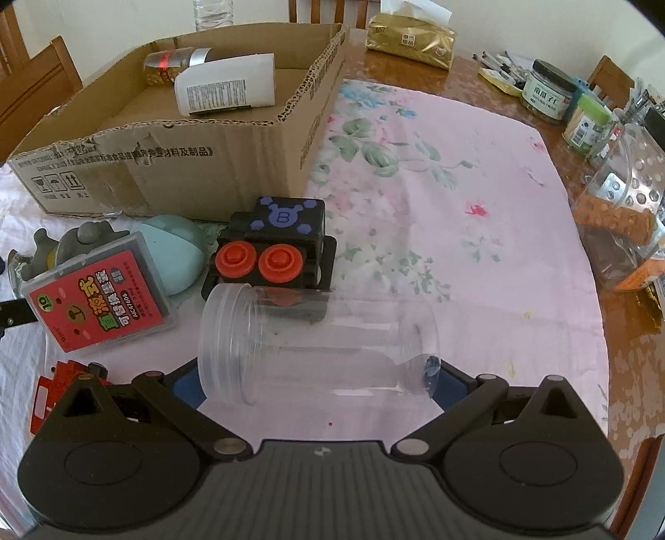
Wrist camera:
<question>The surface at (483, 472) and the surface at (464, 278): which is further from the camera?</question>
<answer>surface at (464, 278)</answer>
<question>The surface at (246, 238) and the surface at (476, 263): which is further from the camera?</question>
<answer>surface at (476, 263)</answer>
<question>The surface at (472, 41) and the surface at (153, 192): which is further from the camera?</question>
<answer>surface at (472, 41)</answer>
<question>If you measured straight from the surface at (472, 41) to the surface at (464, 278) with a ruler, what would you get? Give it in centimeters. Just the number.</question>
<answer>126.3</answer>
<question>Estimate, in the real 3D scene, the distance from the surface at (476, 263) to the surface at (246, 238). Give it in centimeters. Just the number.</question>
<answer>14.2</answer>
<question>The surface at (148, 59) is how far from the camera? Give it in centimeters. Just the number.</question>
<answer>25.0</answer>
